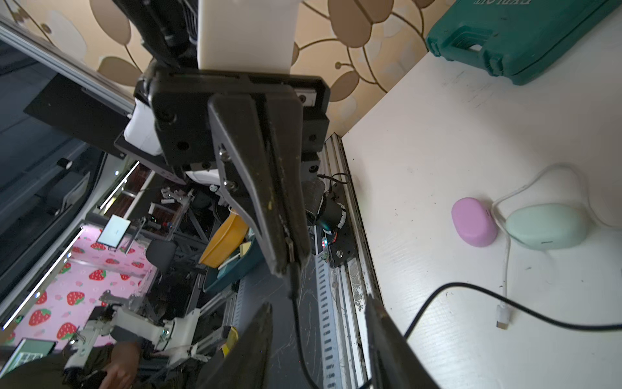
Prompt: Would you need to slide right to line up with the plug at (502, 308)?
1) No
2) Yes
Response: 2

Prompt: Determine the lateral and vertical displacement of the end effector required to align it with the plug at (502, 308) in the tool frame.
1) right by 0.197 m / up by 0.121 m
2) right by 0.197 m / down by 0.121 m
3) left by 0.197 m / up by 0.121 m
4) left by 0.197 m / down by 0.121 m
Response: 2

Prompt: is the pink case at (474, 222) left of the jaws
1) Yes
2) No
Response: 2

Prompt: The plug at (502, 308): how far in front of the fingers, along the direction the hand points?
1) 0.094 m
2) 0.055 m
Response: 1

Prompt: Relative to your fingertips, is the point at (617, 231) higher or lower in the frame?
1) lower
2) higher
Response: 2

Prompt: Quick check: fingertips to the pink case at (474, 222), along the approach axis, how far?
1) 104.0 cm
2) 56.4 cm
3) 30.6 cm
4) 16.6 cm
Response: 4

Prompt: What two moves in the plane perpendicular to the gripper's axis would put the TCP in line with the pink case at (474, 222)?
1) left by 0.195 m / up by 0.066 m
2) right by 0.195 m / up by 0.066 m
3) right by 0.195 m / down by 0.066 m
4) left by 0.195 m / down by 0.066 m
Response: 3

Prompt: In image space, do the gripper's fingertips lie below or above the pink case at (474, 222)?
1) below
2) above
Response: 1

